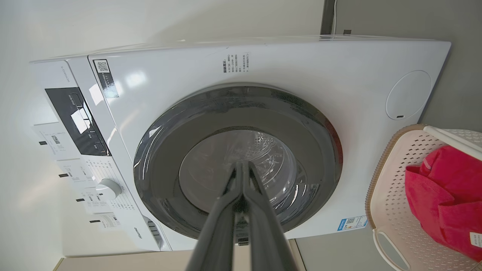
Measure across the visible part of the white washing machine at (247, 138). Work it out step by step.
Actual size ≈ 84.2 cm
Opposite edges: (81, 155), (414, 123)
Size in the image = sqrt((414 - 81)^2 + (155 - 123)^2) = 335 px
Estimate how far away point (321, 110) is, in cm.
42.0
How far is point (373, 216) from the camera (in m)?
0.506
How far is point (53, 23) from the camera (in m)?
0.737
